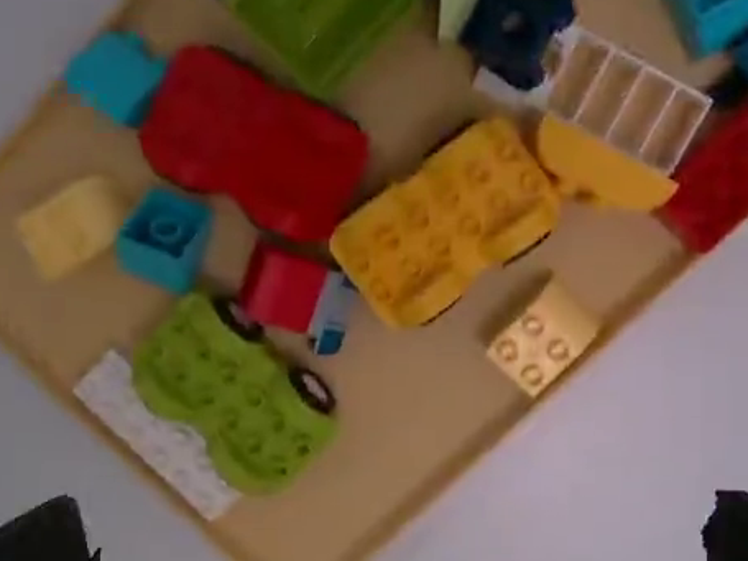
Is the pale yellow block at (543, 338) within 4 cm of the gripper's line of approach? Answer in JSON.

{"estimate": false}

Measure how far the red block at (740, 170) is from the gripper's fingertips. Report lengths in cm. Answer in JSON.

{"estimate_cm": 24.9}

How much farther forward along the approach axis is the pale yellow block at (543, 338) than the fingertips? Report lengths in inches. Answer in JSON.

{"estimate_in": 7.3}

